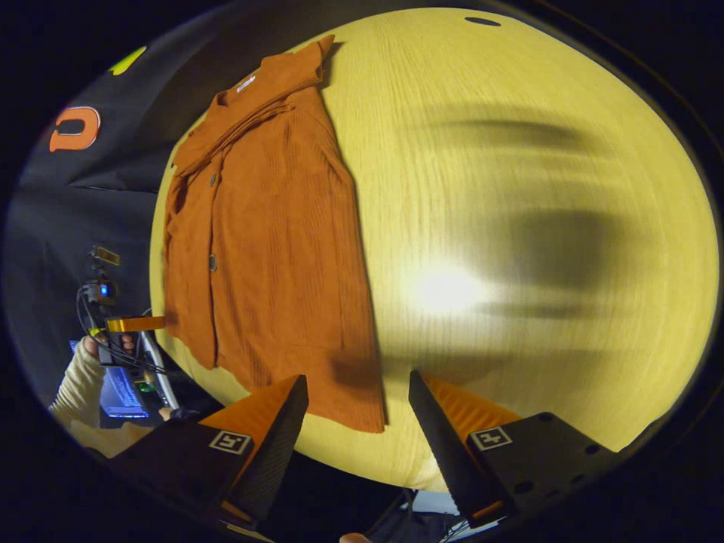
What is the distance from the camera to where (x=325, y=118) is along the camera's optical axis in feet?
0.59

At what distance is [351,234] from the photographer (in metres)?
0.17

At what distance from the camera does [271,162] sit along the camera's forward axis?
0.21 m

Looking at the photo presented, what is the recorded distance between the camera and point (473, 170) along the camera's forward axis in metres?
0.13

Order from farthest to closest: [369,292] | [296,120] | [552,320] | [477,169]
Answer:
[296,120]
[369,292]
[477,169]
[552,320]

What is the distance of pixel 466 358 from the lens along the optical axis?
133 millimetres

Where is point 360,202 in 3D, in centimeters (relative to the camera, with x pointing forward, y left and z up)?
(17.0, 0.1, 5.7)

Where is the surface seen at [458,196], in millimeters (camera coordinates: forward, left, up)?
(136, -60, 53)

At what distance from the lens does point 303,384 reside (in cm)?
13.7

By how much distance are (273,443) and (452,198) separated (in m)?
0.17

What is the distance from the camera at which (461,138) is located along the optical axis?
0.13 metres

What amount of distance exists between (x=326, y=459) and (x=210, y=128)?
0.59 meters

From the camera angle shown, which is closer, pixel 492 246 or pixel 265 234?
pixel 492 246

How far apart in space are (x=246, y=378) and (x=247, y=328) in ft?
0.22

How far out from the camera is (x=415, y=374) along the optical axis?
0.14 m

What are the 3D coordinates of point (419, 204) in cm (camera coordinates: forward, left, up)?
(14.9, -3.7, 4.9)

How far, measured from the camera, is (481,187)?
0.13 m

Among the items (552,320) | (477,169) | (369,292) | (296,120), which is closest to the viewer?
(552,320)

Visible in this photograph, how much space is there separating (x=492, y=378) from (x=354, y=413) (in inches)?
4.30

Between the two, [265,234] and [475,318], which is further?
[265,234]

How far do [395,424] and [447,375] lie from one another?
6.8 centimetres

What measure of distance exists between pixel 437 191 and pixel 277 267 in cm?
14.7

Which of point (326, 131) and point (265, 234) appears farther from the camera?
point (265, 234)
